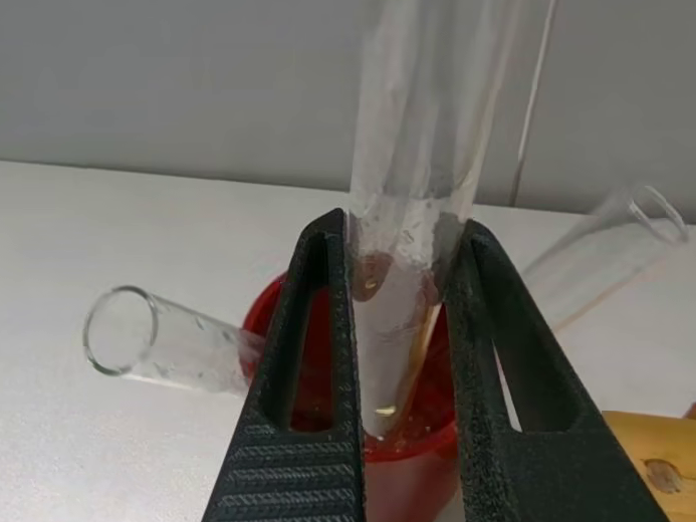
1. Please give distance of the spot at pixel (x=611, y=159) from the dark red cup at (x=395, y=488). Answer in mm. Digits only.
243
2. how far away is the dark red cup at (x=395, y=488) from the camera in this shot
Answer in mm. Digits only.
196
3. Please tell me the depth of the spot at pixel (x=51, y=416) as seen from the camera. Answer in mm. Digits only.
298
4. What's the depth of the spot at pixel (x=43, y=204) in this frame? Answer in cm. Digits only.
40.3
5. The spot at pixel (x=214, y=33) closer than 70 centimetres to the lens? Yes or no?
Yes.
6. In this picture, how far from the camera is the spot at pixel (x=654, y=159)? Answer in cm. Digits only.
35.4
